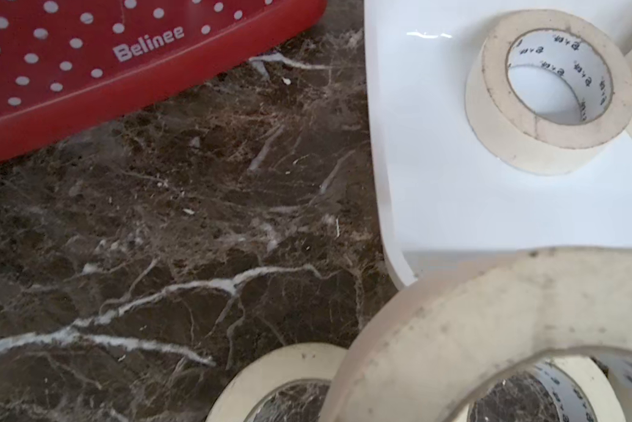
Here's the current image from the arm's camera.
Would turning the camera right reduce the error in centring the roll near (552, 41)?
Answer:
Yes.
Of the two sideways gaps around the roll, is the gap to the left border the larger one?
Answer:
Yes.
